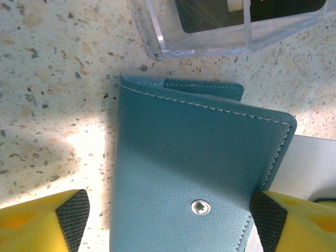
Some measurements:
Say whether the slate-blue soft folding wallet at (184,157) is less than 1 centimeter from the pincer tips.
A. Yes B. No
B.
